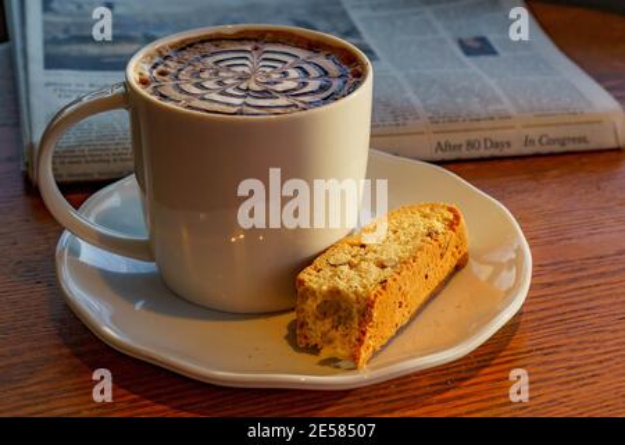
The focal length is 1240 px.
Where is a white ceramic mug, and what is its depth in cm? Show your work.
Location: (213, 178)
Edges: (46, 203), (365, 162)
Apparent span = sqrt((365 - 46)^2 + (203 - 162)^2) = 322 px
Physical span ≈ 10.9 cm
Distance = focal length * physical span / apparent span = 1240 * 10.9 / 322 = 42.0 cm
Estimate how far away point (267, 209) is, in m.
0.410
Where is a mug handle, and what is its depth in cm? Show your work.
Location: (52, 188)
Edges: (71, 103), (97, 246)
Apparent span = sqrt((97 - 71)^2 + (246 - 103)^2) = 145 px
Physical span ≈ 5.2 cm
Distance = focal length * physical span / apparent span = 1240 * 5.2 / 145 = 44.5 cm
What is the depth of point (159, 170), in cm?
41.8
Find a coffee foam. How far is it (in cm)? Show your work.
Location: (250, 74)
Edges: (136, 74), (361, 74)
Apparent span = 361 - 136 = 225 px
Physical span ≈ 8.0 cm
Distance = focal length * physical span / apparent span = 1240 * 8.0 / 225 = 44.1 cm
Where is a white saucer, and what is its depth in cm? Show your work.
Location: (270, 338)
Edges: (74, 309), (528, 280)
Apparent span = sqrt((528 - 74)^2 + (309 - 280)^2) = 455 px
Physical span ≈ 15.7 cm
Distance = focal length * physical span / apparent span = 1240 * 15.7 / 455 = 42.8 cm
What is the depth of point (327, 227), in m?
0.432
